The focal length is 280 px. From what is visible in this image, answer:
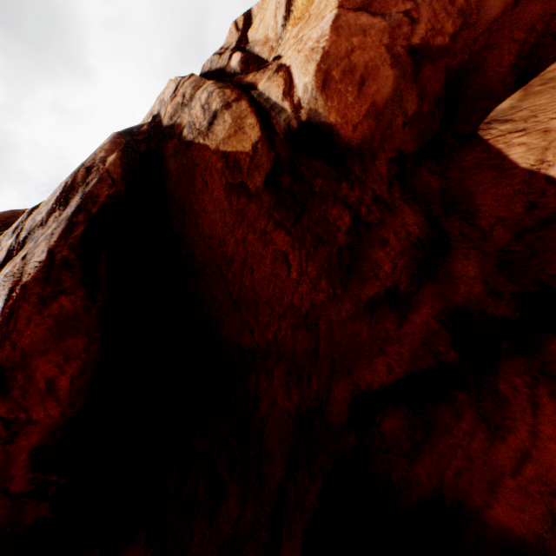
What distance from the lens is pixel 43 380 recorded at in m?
3.09

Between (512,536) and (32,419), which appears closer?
(512,536)

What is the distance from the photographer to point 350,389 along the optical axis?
121 inches

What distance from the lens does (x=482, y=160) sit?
3.12 meters

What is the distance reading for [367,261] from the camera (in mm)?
3473

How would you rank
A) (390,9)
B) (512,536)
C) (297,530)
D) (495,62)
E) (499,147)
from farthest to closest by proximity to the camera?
(390,9) → (495,62) → (499,147) → (297,530) → (512,536)

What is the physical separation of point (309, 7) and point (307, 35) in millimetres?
1339

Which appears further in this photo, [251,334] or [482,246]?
[251,334]

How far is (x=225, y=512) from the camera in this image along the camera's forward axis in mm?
3332

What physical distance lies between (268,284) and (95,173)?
3.49 metres

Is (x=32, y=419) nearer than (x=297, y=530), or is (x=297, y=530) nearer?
(x=297, y=530)

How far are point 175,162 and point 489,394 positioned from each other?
5.13m

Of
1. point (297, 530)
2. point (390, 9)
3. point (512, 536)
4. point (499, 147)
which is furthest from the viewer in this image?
point (390, 9)

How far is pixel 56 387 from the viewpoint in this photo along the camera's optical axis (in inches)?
124

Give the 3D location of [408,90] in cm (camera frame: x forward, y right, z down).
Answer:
(340, 160, -229)

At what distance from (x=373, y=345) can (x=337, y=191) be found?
79.5 inches

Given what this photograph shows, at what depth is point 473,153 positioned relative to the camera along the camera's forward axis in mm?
3215

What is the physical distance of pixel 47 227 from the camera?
435cm

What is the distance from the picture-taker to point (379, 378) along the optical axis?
117 inches

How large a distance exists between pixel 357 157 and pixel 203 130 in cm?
248

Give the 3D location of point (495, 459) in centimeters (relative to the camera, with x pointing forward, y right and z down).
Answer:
(201, 157, 131)

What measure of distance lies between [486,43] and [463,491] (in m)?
4.91

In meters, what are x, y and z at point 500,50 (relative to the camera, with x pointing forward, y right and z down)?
(3.35, 2.69, -2.74)
